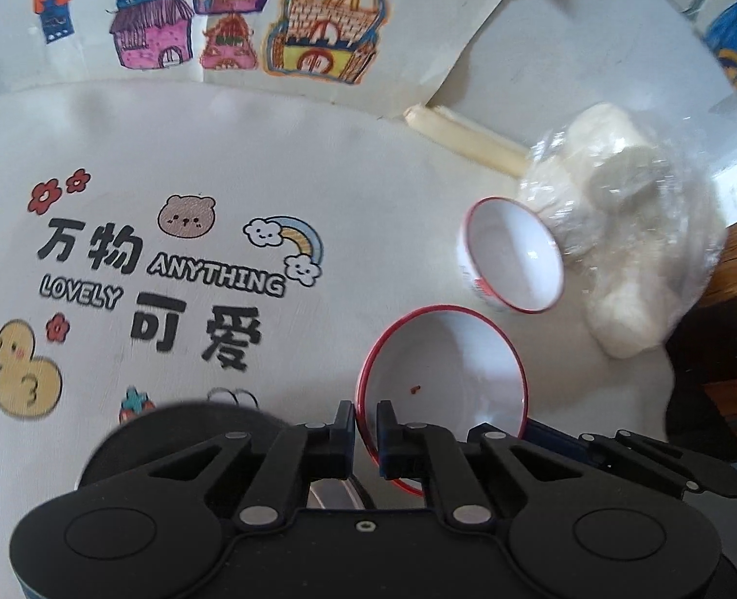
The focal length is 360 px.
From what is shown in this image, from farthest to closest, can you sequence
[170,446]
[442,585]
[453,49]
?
[453,49] → [170,446] → [442,585]

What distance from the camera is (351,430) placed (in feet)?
0.371

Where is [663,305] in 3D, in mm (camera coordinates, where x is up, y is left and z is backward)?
(0, -223, -209)

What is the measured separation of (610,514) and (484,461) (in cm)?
4.4

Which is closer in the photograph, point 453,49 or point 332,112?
point 453,49

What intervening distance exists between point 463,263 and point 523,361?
89 millimetres

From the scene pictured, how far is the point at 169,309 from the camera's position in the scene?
7.51 inches

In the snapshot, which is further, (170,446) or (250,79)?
(250,79)

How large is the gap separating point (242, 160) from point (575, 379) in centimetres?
31.1

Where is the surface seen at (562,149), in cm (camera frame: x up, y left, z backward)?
(11.1, -14.1, -22.3)

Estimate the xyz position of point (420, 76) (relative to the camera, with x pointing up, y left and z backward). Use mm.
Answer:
(177, -41, -248)

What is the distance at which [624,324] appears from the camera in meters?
0.240

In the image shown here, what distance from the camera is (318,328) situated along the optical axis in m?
0.216

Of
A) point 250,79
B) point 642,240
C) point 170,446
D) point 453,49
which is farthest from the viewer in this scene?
point 250,79

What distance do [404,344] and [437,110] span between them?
21.6 cm

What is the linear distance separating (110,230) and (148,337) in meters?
0.080

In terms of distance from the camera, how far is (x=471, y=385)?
0.594ft

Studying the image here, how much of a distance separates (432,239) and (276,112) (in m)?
0.159

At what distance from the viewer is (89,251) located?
0.599ft

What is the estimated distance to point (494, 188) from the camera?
298 millimetres

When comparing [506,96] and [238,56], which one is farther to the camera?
[506,96]

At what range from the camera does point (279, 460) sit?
7.9cm

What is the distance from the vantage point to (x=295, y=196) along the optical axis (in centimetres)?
23.8
